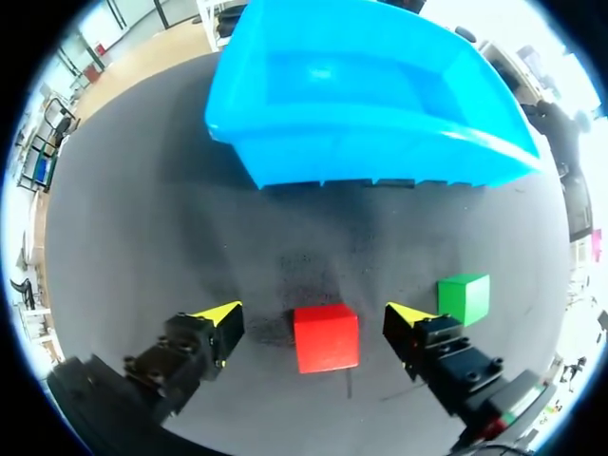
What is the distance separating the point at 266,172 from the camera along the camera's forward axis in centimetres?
9.6

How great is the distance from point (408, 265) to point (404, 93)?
0.490ft

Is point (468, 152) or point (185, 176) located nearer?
point (468, 152)

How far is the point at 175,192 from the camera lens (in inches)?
4.50

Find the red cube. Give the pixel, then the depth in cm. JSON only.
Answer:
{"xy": [325, 336], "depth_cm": 8.6}

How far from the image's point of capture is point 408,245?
0.120 metres

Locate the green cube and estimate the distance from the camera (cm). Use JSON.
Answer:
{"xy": [465, 297], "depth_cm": 9.2}

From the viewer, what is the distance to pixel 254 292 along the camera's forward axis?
11.0cm

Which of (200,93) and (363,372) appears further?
(200,93)

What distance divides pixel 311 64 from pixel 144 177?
0.167 meters

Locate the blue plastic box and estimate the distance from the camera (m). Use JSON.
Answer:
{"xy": [380, 153], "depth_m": 0.081}

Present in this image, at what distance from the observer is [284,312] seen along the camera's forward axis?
110mm

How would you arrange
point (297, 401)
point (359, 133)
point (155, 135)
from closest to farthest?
point (359, 133), point (297, 401), point (155, 135)

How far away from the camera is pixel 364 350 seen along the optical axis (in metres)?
0.108

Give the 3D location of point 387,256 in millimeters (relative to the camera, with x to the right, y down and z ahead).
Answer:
(46, 15, 118)

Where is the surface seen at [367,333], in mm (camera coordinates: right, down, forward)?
(33, 63, 109)

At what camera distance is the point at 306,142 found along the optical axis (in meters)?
0.068

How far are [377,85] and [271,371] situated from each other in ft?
0.760

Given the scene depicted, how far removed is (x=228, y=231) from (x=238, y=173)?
1.50 inches

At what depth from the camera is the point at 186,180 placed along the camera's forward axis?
0.381ft
